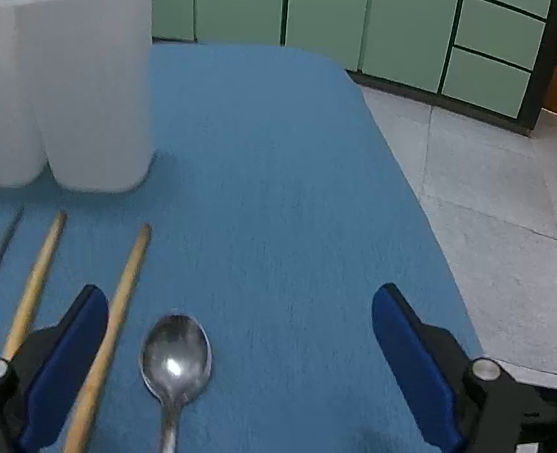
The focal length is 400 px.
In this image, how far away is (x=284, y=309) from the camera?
18.0cm

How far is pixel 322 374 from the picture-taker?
15.7 centimetres

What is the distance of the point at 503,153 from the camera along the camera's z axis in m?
1.364

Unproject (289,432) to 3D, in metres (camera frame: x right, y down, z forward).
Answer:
(0.006, 0.079, 0.137)

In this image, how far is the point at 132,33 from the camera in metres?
0.171

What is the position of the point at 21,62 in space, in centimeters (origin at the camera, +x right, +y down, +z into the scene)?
(-14.1, -8.9, 17.0)

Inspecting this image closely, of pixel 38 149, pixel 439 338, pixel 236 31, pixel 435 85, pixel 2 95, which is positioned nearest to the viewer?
pixel 439 338

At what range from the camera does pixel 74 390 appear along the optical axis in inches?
3.21

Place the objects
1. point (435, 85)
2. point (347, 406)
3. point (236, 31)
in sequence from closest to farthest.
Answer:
1. point (347, 406)
2. point (435, 85)
3. point (236, 31)

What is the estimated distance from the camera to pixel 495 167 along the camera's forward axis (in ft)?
4.183

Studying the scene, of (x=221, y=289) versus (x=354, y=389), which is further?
(x=221, y=289)

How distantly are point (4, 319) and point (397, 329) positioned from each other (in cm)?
17.0

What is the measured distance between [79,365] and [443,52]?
66.60 inches

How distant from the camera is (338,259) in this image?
0.675 feet

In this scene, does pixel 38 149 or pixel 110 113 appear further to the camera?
pixel 38 149

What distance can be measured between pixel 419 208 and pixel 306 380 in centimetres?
13.9

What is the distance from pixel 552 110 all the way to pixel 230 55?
2.205m

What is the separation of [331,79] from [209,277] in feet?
0.905

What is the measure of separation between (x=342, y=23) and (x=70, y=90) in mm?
1587

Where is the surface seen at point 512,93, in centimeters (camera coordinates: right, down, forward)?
(101.1, -53.1, 139.4)

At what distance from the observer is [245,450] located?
0.130m

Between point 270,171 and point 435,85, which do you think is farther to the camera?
point 435,85

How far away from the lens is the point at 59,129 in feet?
0.650
